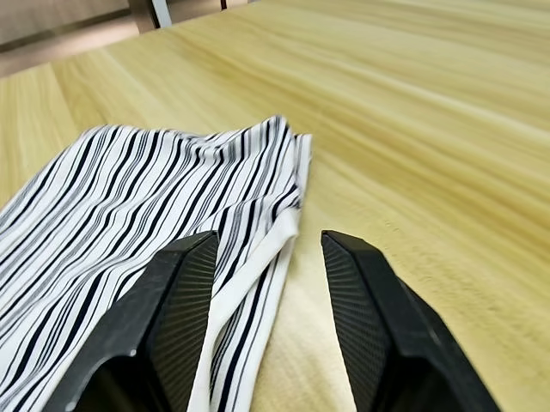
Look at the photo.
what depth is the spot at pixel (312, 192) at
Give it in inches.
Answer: About 7.7 inches
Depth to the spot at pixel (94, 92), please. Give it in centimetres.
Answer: About 37.5 centimetres
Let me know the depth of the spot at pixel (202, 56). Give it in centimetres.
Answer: About 42.7 centimetres
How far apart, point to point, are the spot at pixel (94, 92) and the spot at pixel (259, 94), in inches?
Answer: About 9.9 inches
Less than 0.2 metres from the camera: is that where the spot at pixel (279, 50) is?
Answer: No
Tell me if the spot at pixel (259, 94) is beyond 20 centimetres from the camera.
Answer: Yes
